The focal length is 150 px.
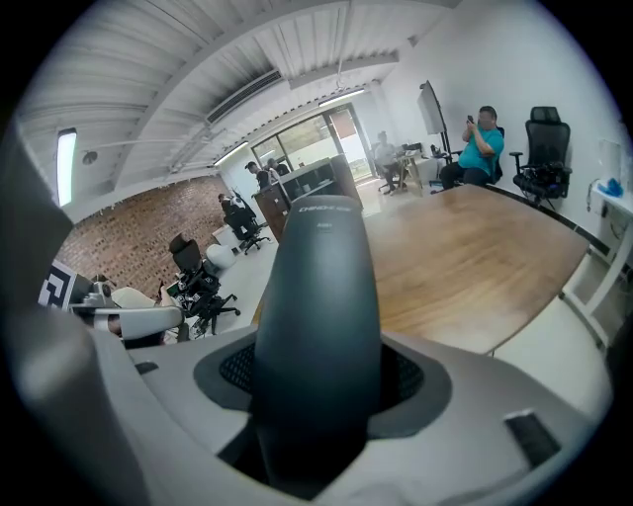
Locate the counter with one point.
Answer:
[475, 258]

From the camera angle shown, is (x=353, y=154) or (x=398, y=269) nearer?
(x=398, y=269)

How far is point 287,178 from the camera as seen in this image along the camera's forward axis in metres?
1.51

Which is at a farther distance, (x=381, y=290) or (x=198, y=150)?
(x=198, y=150)

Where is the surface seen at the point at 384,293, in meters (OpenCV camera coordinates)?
(0.132, 0.085, 0.276)

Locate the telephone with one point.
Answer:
(470, 120)

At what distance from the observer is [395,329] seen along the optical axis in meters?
0.21

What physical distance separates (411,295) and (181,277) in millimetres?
1894

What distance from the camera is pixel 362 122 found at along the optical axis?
314.4cm

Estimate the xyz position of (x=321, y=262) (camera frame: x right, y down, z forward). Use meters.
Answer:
(0.002, 0.006, 0.076)

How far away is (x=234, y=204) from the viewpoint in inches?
107.94

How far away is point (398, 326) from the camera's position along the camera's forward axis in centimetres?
20.9

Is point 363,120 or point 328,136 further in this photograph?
point 328,136

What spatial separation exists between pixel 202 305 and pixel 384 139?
364.8cm

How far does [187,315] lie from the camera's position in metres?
1.16

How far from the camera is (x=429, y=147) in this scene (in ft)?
6.98

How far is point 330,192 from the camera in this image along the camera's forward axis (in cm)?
203.8

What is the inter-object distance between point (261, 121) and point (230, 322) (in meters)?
4.35

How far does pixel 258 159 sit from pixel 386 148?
3659 mm
